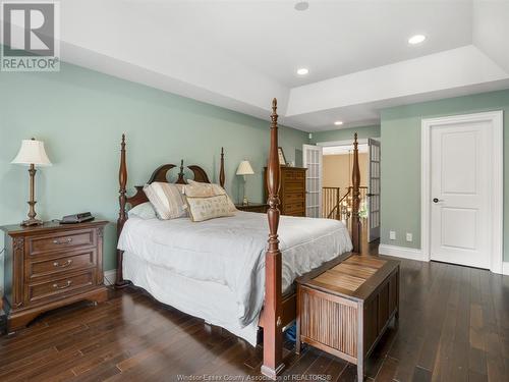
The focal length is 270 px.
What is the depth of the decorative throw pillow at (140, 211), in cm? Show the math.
Endpoints: (127, 214), (155, 211)
Real span ≈ 32.0 cm
Span in pixels = √((155 - 127)² + (214 - 211)²) = 28 px
Distance = focal length × real span / span in pixels = 270 × 32.0 / 28 = 308.6 cm
